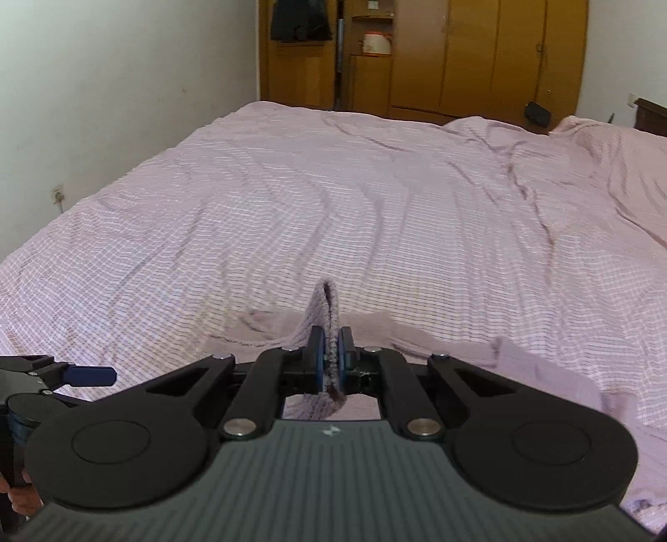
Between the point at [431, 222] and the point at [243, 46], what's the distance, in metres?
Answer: 2.99 m
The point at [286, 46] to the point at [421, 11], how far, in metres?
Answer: 1.42 m
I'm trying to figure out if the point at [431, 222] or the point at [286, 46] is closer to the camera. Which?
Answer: the point at [431, 222]
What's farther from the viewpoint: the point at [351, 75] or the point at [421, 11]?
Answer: the point at [351, 75]
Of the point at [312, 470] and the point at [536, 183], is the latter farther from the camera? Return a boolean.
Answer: true
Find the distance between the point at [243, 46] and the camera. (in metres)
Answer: 2.40 m
